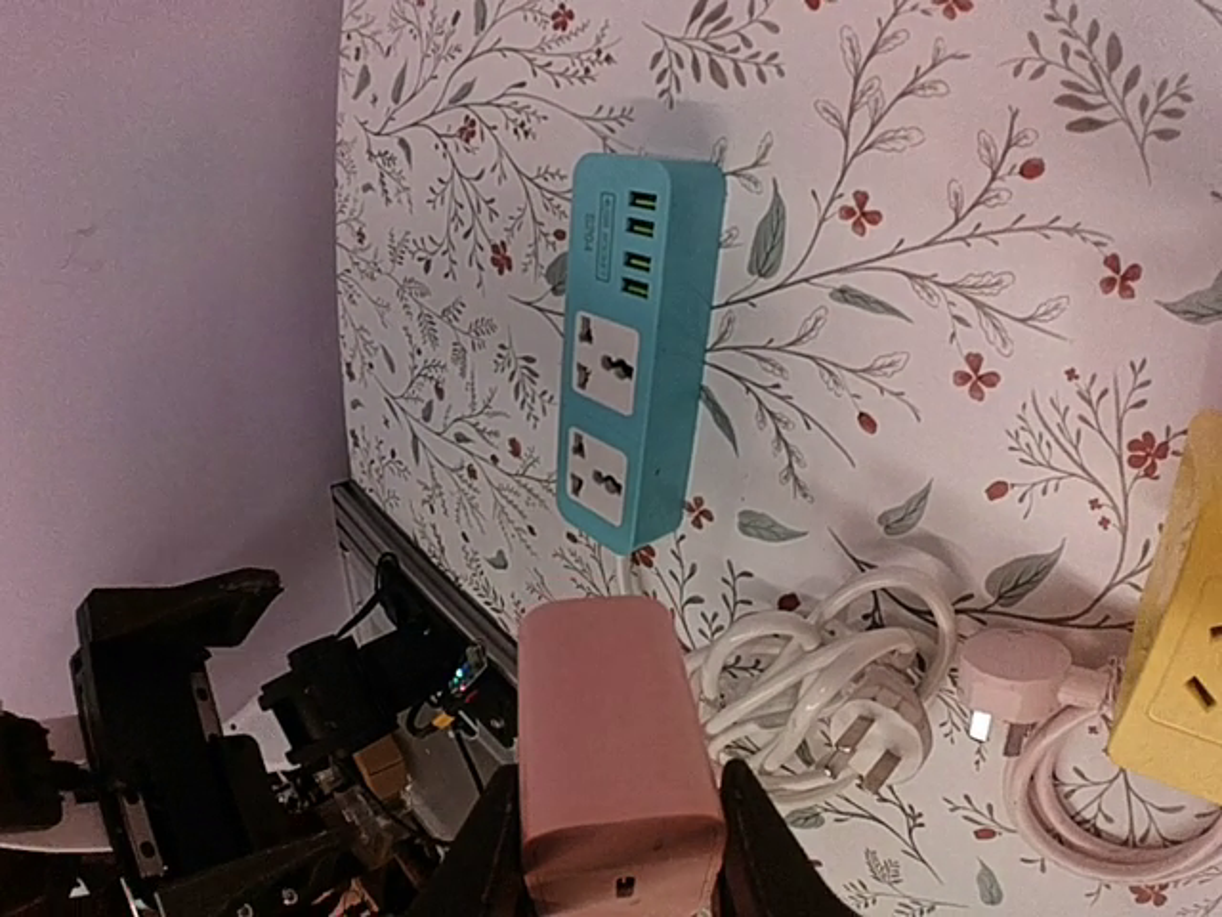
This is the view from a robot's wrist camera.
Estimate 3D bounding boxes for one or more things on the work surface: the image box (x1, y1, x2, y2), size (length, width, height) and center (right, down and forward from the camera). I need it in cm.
- blue power strip: [558, 155, 726, 554]; [15.2, 5.0, 3.1]; [1.1, -4.0, 25.3] cm

